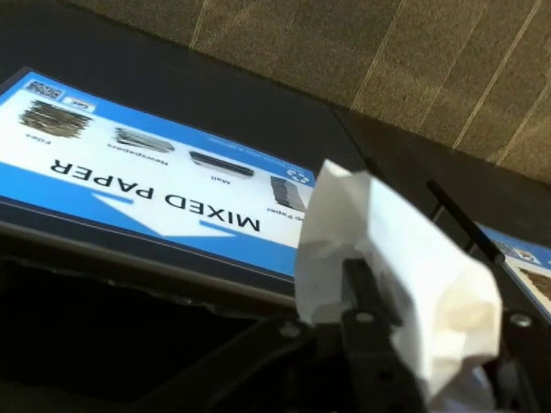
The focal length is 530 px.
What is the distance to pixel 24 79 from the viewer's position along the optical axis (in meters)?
0.459

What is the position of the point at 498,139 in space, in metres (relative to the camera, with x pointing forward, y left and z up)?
(1.045, -0.442, 0.133)

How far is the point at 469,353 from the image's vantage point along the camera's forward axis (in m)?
0.116

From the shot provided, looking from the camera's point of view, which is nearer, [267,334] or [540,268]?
[267,334]

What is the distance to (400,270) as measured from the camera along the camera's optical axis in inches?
5.17

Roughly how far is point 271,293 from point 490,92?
837 millimetres

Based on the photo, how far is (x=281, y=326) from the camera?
123 mm

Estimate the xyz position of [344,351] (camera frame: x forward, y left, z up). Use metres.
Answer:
(0.103, -0.014, -0.029)

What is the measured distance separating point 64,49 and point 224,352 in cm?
55.8

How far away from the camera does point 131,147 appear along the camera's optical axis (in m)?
0.426

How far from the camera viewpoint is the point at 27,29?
0.590 meters

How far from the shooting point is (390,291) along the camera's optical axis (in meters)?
0.132

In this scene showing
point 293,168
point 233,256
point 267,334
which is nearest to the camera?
point 267,334

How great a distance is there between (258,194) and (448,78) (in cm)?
67.2

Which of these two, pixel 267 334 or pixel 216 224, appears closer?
pixel 267 334

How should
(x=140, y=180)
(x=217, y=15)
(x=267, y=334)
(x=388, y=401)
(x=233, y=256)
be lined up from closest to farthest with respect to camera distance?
(x=388, y=401), (x=267, y=334), (x=233, y=256), (x=140, y=180), (x=217, y=15)

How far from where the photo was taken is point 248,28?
0.903 metres

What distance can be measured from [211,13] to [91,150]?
0.565m

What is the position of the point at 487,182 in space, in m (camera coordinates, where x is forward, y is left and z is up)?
(0.867, -0.350, 0.039)

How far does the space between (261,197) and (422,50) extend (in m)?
0.643

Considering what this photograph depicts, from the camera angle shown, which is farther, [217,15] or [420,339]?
[217,15]

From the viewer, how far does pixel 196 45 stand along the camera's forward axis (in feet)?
2.969

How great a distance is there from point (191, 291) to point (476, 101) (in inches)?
33.65
